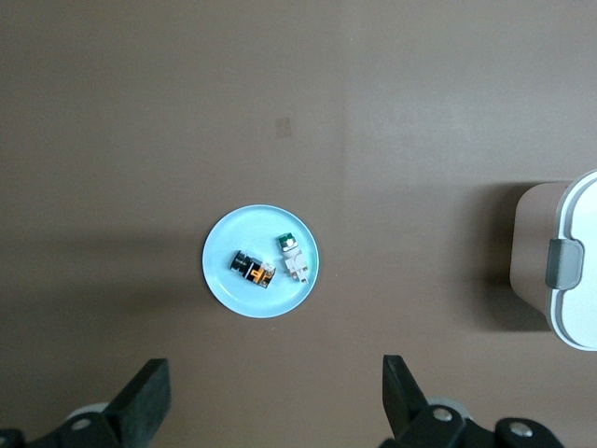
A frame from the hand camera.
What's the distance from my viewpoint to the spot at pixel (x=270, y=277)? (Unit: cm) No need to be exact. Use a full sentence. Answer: From the lens, the spot at pixel (x=270, y=277) is about 58 centimeters away.
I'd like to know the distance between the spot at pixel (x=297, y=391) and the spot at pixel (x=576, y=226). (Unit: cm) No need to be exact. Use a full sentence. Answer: Taking depth into account, the spot at pixel (x=297, y=391) and the spot at pixel (x=576, y=226) are 49 centimeters apart.
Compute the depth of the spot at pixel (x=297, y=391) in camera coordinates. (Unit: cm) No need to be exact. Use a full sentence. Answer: Measured from the camera, the spot at pixel (x=297, y=391) is 63 centimeters away.
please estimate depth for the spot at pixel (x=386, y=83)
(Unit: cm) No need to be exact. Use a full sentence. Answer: The camera is separated from the spot at pixel (x=386, y=83) by 56 centimeters.
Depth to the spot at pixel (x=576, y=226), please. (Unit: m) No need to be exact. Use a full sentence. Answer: The spot at pixel (x=576, y=226) appears at a camera distance of 0.44 meters.
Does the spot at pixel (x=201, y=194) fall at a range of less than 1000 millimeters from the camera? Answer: yes
